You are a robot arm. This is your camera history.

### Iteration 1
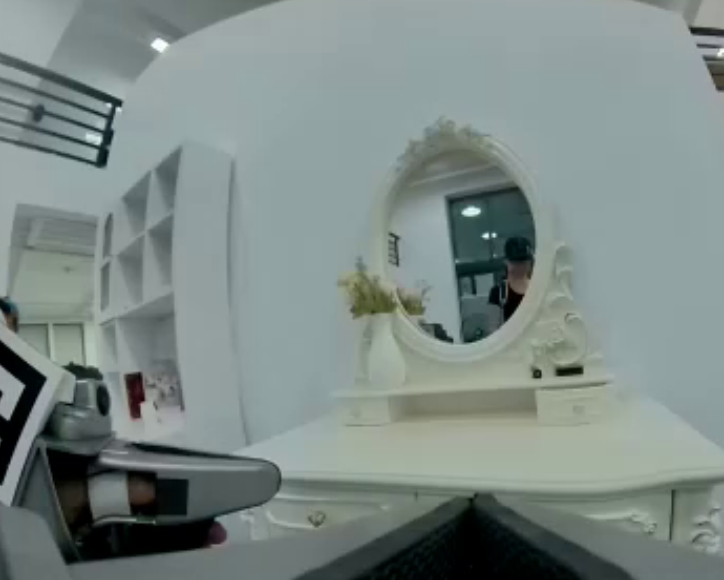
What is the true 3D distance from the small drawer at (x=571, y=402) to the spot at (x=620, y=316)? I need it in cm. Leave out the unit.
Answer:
32.5
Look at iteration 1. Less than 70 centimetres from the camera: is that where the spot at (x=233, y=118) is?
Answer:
No

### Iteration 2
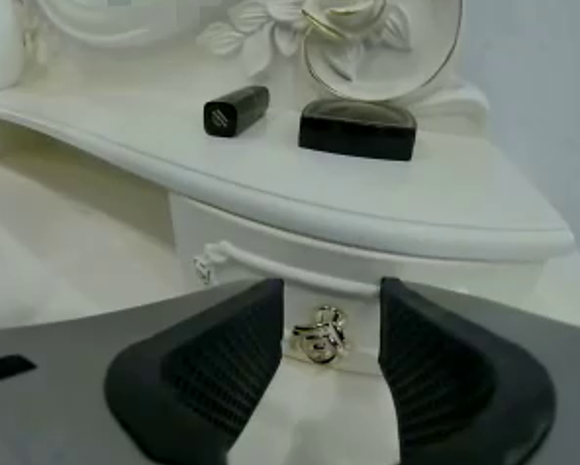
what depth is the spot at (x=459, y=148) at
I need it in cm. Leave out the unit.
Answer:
16.5
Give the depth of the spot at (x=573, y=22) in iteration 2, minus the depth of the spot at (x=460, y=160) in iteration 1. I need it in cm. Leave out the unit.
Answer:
-76.7
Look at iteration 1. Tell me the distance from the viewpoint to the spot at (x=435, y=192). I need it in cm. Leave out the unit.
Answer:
95.3
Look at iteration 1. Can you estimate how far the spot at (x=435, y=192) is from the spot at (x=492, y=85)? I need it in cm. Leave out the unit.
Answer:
40.0
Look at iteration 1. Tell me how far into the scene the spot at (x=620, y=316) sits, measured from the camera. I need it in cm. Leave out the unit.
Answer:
62.5
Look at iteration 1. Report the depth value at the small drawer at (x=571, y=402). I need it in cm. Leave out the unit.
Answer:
49.6
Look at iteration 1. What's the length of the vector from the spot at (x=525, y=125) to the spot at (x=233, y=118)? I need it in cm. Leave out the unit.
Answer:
137.2
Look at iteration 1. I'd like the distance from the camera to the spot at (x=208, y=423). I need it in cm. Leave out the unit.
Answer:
120.6
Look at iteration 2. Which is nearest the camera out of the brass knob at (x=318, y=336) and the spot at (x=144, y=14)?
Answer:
brass knob at (x=318, y=336)
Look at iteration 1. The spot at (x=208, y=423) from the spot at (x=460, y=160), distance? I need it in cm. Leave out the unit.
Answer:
129.6
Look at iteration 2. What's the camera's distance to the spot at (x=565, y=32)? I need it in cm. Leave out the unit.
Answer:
14.6
